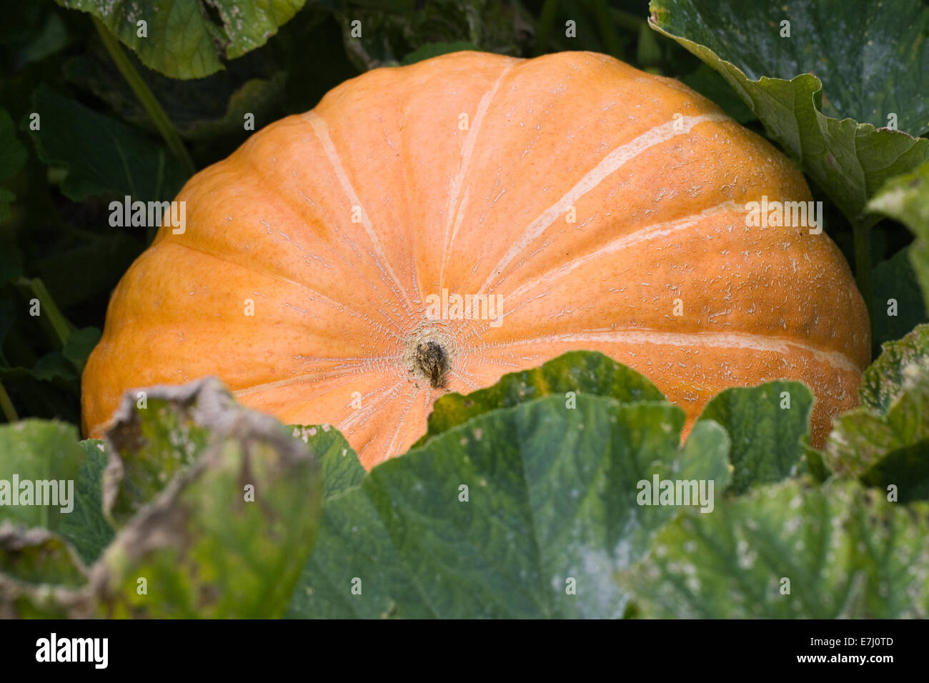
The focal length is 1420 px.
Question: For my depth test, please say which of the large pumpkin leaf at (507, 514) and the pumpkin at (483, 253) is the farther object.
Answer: The pumpkin.

